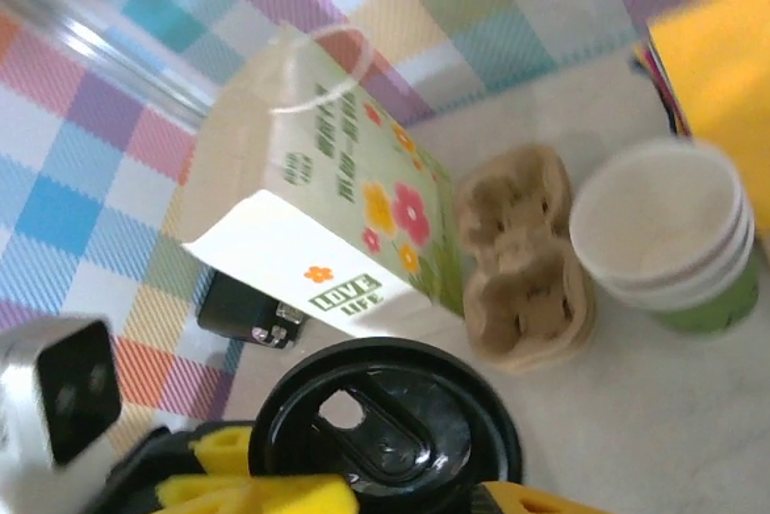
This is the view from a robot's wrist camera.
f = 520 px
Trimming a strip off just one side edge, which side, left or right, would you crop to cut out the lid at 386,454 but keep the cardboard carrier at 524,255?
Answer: Left.
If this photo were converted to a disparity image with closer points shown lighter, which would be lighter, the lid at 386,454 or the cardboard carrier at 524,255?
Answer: The lid.
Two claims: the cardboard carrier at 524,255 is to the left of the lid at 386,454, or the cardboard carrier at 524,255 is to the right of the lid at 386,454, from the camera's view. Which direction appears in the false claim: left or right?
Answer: Left.
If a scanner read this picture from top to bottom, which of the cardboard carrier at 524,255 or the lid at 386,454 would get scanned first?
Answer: The cardboard carrier.
